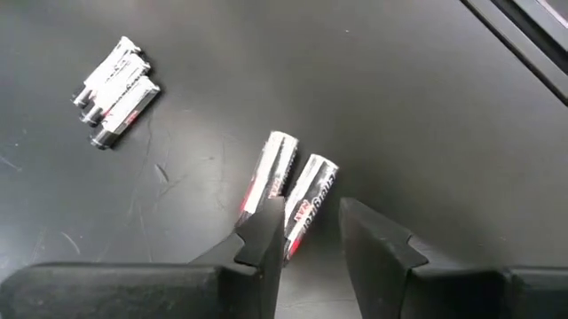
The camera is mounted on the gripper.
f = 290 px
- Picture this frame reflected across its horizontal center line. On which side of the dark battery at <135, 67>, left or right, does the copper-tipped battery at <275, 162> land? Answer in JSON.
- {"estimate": "right"}
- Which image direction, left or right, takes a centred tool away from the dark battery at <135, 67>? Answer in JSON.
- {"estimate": "right"}
